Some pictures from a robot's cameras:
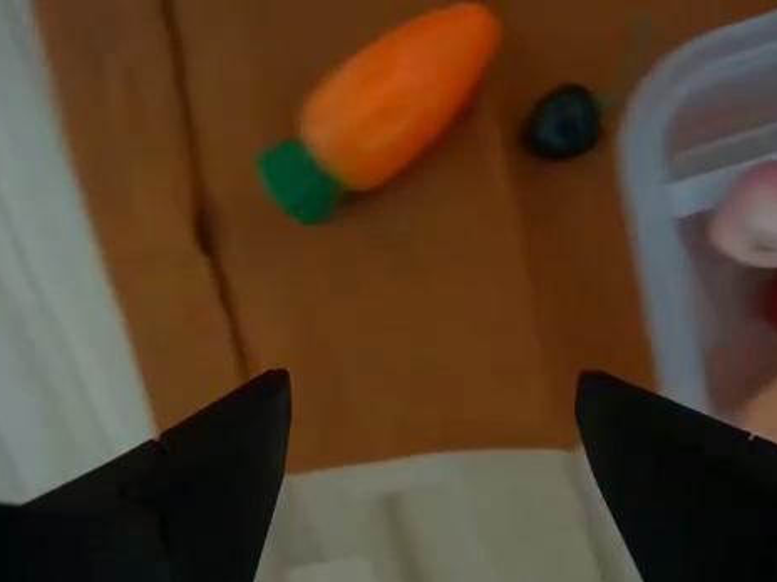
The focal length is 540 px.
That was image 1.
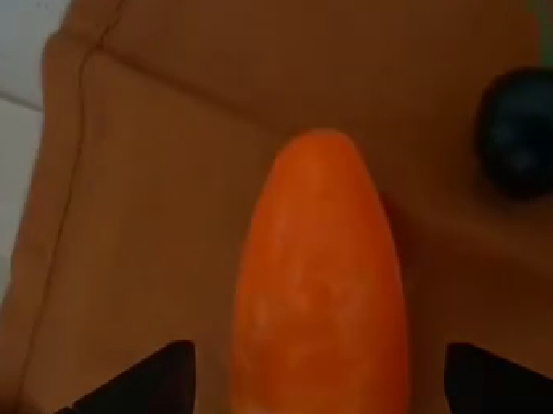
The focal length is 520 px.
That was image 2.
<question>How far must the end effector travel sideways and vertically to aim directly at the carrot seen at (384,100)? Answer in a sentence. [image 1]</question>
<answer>That's 0.4in to the left and 2.3in up.</answer>
